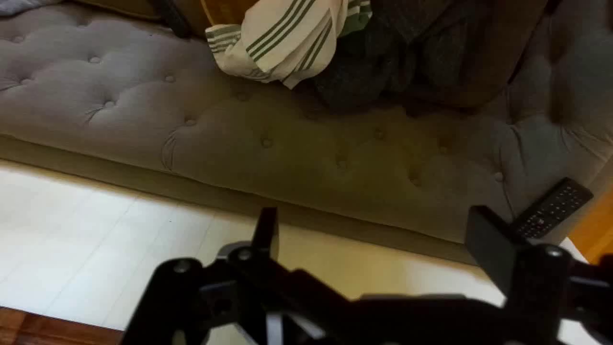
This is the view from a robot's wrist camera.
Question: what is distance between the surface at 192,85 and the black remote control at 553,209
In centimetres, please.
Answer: Approximately 74.9 centimetres.

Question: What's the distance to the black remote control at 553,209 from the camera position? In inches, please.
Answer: Approximately 25.1 inches.

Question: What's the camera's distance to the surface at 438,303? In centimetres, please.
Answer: Approximately 9.5 centimetres.

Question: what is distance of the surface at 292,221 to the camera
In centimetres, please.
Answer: Approximately 73.5 centimetres.

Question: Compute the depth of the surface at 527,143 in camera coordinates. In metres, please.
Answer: Approximately 0.691 metres.

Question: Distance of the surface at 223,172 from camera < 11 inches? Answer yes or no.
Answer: No.

